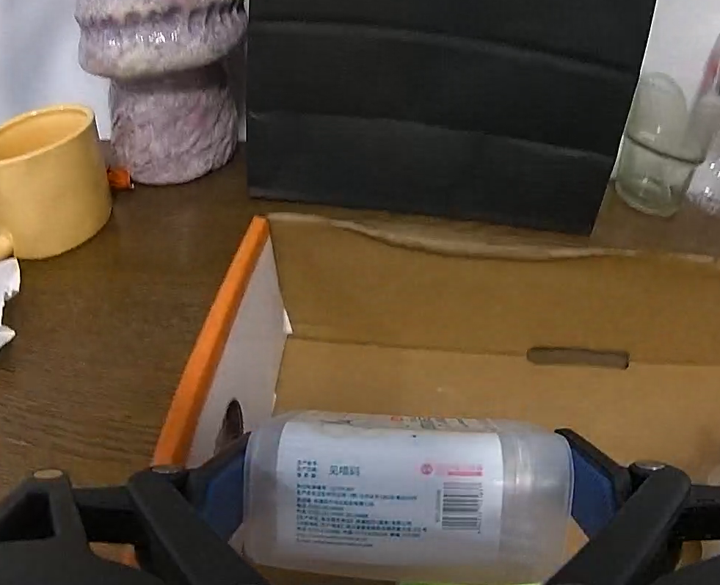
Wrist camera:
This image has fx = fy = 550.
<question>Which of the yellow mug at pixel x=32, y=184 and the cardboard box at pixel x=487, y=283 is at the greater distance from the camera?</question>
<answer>The yellow mug.</answer>
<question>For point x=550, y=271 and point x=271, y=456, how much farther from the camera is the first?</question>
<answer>11.8 cm.</answer>
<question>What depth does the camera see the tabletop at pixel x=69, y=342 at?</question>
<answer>27.6 cm.</answer>
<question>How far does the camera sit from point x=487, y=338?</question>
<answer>27.2 cm.</answer>
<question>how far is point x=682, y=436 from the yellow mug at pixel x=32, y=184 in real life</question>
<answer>40.2 cm.</answer>
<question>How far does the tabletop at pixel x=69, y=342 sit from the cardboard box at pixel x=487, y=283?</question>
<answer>22.6 cm.</answer>
